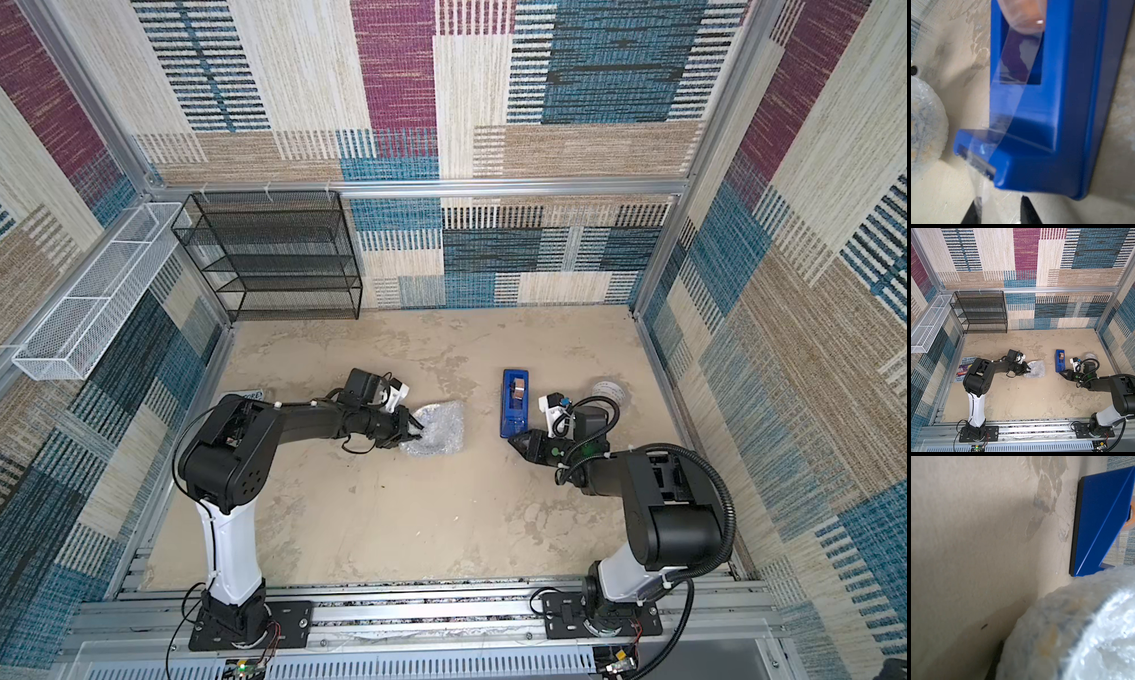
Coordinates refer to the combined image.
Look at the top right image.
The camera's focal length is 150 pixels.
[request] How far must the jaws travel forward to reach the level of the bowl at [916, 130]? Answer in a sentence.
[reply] The gripper's remaining advance to be level with the bowl at [916, 130] is 8.9 cm.
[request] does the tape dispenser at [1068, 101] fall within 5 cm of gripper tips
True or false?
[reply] False
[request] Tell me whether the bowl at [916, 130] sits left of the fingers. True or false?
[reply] True
